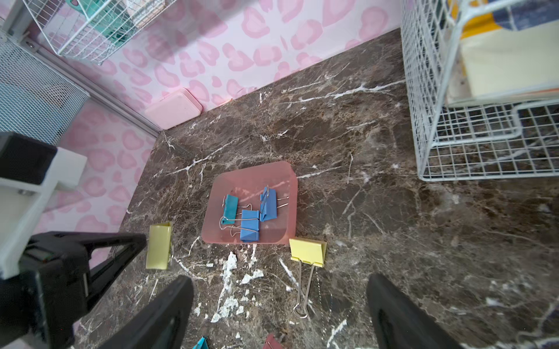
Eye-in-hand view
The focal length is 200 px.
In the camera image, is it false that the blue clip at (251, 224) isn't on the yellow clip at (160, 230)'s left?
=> no
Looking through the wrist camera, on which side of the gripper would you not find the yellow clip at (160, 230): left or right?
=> right
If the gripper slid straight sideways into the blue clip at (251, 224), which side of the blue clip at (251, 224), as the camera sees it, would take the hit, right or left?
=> right
